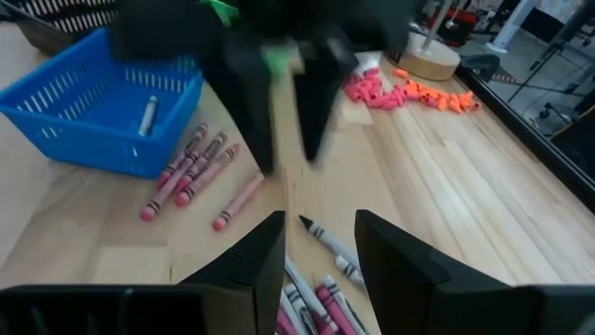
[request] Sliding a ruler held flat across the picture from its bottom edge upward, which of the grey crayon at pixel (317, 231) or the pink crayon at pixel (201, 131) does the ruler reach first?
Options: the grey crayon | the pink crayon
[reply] the grey crayon
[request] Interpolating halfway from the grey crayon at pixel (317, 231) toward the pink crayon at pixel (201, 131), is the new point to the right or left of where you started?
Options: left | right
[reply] left
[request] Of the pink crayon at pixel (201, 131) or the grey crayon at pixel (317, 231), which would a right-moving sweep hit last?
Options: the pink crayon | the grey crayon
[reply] the grey crayon
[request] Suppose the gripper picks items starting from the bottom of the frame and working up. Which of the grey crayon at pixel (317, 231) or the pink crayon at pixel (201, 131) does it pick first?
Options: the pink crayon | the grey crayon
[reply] the grey crayon
